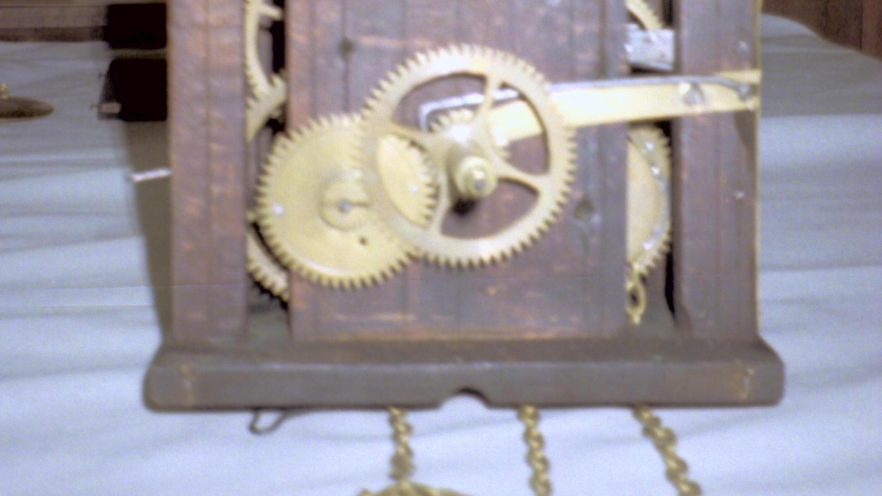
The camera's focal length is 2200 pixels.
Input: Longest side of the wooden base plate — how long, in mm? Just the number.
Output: 162
